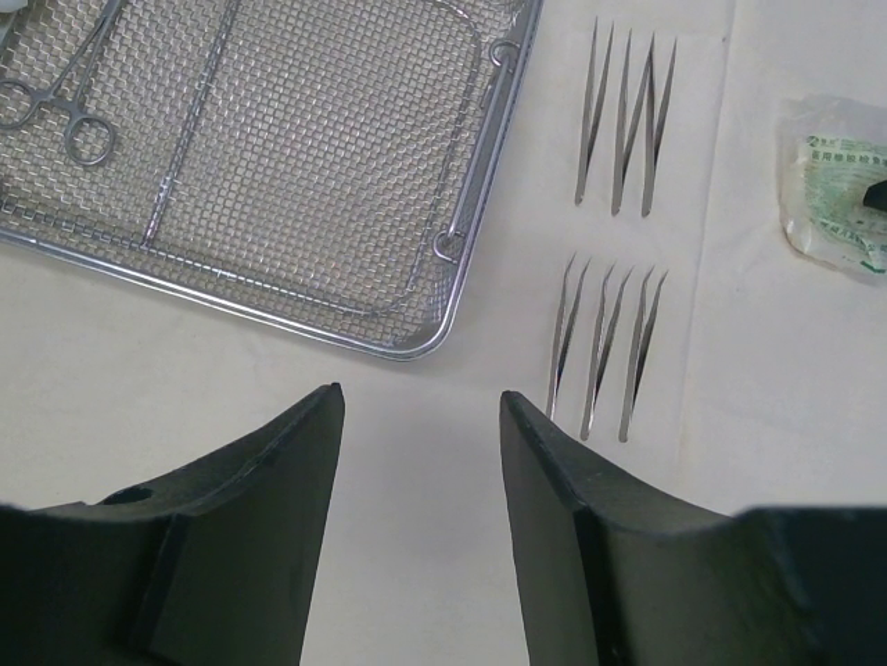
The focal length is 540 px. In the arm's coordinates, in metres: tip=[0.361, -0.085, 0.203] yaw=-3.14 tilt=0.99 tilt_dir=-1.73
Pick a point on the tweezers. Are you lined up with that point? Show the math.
Tweezers: at (589, 121)
Going straight down, the gripper lands at: (361, 391)
Offset right in the image ≈ 0.147 m
Offset up in the image ≈ 0.183 m
Image right, in the arm's axes = (cos(yaw), sin(yaw)) = (cos(-3.14), sin(-3.14)) = (-1.000, -0.002)
Image up, in the arm's axes = (-sin(yaw), cos(yaw)) = (0.002, -1.000)
Move = offset right · image right + offset up · image up = 0.147 · (-1.000, -0.002) + 0.183 · (0.002, -1.000) = (-0.147, -0.183) m
New position = tip + move = (0.361, -0.085) + (-0.147, -0.183) = (0.214, -0.268) m
Distance to move = √((-0.147)² + (-0.183)²) = 0.235 m
Lined up (within 0.02 m)? 0.235 ≥ 0.02, so no
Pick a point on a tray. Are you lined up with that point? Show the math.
Tray: at (294, 181)
Going straight down, the gripper lands at: (361, 391)
Offset right in the image ≈ -0.044 m
Offset up in the image ≈ 0.125 m
Image right, in the arm's axes = (cos(yaw), sin(yaw)) = (cos(-3.14), sin(-3.14)) = (-1.000, -0.002)
Image up, in the arm's axes = (-sin(yaw), cos(yaw)) = (0.002, -1.000)
Move = offset right · image right + offset up · image up = -0.044 · (-1.000, -0.002) + 0.125 · (0.002, -1.000) = (0.044, -0.125) m
New position = tip + move = (0.361, -0.085) + (0.044, -0.125) = (0.405, -0.210) m
Distance to move = √(0.044² + (-0.125)²) = 0.133 m
Lined up (within 0.02 m)? 0.133 ≥ 0.02, so no
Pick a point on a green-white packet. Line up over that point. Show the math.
Green-white packet: at (833, 138)
Going straight down, the gripper lands at: (361, 391)
Offset right in the image ≈ 0.336 m
Offset up in the image ≈ 0.187 m
Image right, in the arm's axes = (cos(yaw), sin(yaw)) = (cos(-3.14), sin(-3.14)) = (-1.000, -0.002)
Image up, in the arm's axes = (-sin(yaw), cos(yaw)) = (0.002, -1.000)
Move = offset right · image right + offset up · image up = 0.336 · (-1.000, -0.002) + 0.187 · (0.002, -1.000) = (-0.336, -0.188) m
New position = tip + move = (0.361, -0.085) + (-0.336, -0.188) = (0.025, -0.273) m
Distance to move = √((-0.336)² + (-0.188)²) = 0.385 m
Lined up before moving (within 0.02 m)? 0.385 ≥ 0.02, so no
